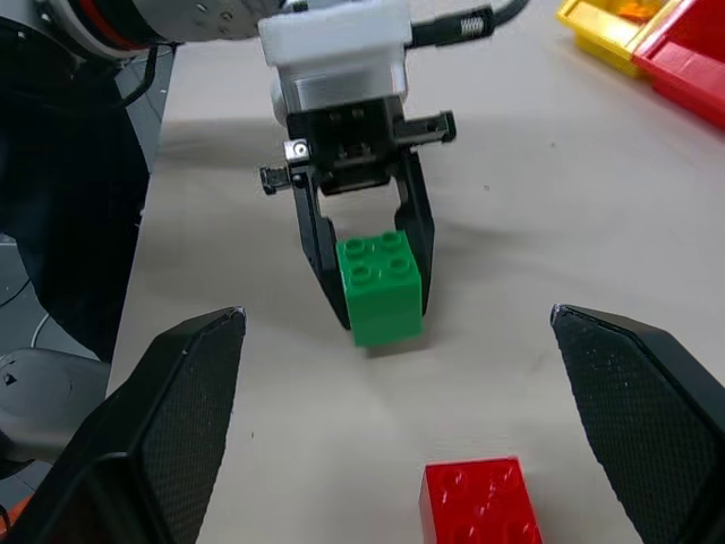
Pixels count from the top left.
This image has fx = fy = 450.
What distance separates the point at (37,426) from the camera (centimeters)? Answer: 33.5 centimeters
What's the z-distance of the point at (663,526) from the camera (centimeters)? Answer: 6.7 centimeters
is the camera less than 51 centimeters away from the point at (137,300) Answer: yes
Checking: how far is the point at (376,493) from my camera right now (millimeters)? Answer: 163 millimeters
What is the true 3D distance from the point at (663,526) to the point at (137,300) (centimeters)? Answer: 23.6 centimeters
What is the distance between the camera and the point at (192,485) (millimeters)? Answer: 70 millimeters
